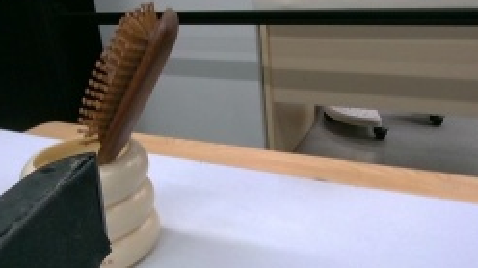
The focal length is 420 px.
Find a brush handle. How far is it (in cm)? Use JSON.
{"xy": [162, 37], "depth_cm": 28.9}
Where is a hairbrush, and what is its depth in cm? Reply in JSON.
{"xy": [126, 72], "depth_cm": 29.6}
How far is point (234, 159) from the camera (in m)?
0.59
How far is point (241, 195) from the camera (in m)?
0.46
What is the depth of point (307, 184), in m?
0.48
